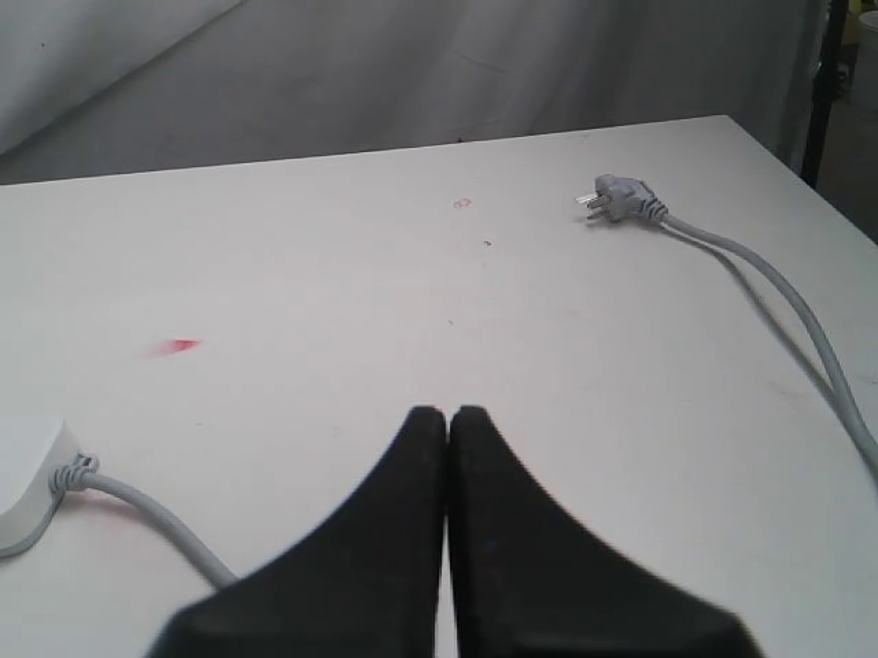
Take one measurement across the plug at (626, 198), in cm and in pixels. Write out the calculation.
True size ~ 5.8 cm
Edge pixels: (578, 198), (656, 198)
Size in the image = 656 - 578 = 78 px
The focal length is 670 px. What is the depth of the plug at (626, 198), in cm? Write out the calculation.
Depth = focal length * true size / size in the image = 670 * 5.8 / 78 = 49.8 cm
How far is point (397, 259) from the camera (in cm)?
49.9
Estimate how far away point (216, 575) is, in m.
0.295
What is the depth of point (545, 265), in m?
0.477
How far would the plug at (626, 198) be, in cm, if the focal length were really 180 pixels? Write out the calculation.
Depth = focal length * true size / size in the image = 180 * 5.8 / 78 = 13.4 cm
